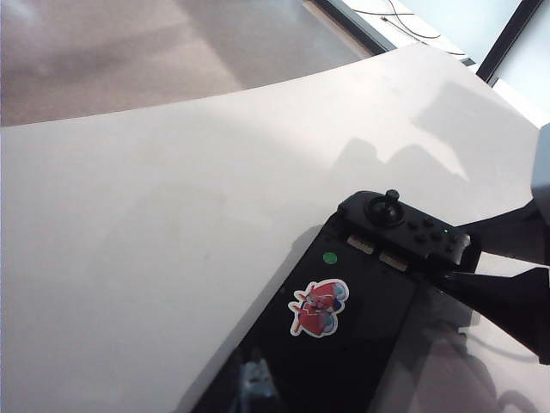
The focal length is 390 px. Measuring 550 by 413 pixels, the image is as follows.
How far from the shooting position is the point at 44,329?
24.0 cm

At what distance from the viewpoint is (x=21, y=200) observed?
289 mm

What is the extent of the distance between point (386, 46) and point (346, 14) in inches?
11.42

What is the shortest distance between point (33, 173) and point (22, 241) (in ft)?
0.20

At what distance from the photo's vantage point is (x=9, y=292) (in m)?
0.25

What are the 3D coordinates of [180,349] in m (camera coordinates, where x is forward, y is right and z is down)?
(0.248, -0.065, 0.090)

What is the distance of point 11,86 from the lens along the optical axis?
1320 mm

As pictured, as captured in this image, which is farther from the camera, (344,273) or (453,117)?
(453,117)

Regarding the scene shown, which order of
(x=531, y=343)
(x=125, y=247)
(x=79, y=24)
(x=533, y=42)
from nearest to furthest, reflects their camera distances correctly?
(x=531, y=343), (x=125, y=247), (x=533, y=42), (x=79, y=24)

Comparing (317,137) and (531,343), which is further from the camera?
(317,137)

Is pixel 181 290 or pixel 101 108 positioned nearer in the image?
pixel 181 290

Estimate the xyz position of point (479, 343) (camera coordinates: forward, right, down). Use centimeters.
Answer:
(29.0, 14.6, 10.1)

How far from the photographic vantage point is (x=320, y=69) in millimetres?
1707

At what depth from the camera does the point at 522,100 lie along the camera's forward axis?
121.6 centimetres

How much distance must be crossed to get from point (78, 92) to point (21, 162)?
1217mm

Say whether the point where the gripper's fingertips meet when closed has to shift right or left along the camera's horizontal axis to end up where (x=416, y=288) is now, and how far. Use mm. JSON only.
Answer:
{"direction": "right", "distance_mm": 105}

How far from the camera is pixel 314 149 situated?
0.38 metres

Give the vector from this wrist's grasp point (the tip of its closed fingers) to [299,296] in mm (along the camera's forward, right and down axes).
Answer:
(164, 21, 21)

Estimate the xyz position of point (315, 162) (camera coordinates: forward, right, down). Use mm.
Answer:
(370, 32, -43)

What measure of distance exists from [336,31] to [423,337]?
191.4 cm

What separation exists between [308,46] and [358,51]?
245 mm

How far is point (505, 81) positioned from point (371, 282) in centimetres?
126.2

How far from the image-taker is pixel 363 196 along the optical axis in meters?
0.32

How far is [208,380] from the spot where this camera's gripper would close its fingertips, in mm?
165

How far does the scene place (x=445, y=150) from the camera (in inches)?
16.28

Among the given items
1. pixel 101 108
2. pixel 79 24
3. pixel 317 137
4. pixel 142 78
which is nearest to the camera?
pixel 317 137

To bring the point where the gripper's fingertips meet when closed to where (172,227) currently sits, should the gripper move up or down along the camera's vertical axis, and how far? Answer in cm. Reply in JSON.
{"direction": "up", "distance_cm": 2.3}
